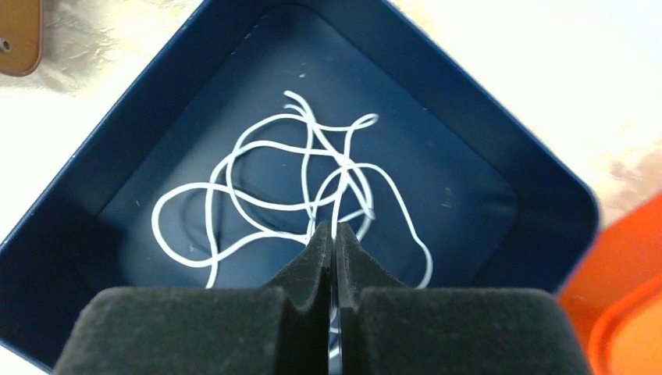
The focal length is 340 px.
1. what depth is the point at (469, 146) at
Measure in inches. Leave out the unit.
8
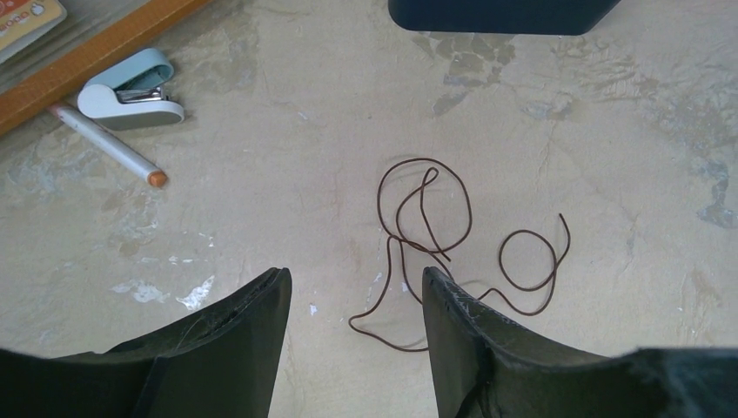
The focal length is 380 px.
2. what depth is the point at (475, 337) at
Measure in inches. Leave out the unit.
3
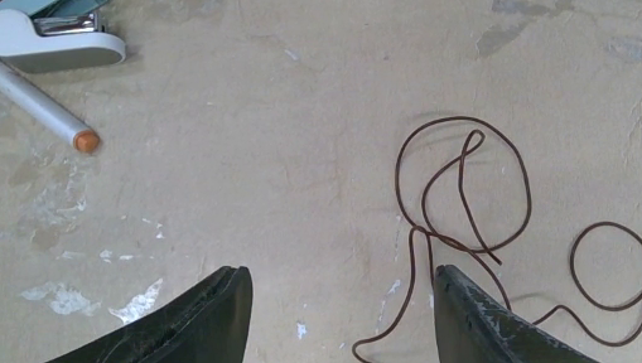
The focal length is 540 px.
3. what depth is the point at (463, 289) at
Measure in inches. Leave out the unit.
5
